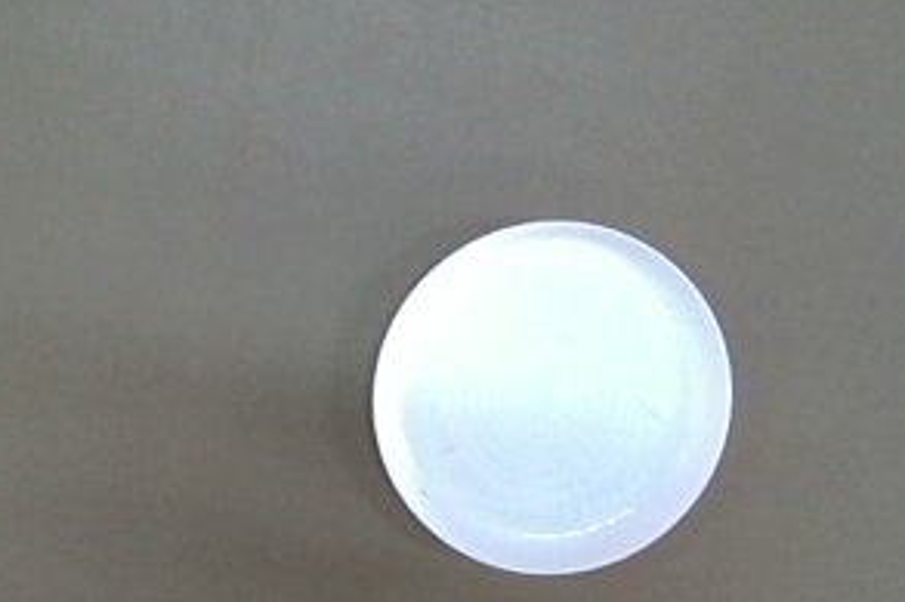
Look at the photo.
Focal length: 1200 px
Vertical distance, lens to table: 618 mm
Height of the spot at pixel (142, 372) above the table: 0 mm
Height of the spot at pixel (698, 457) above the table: 17 mm
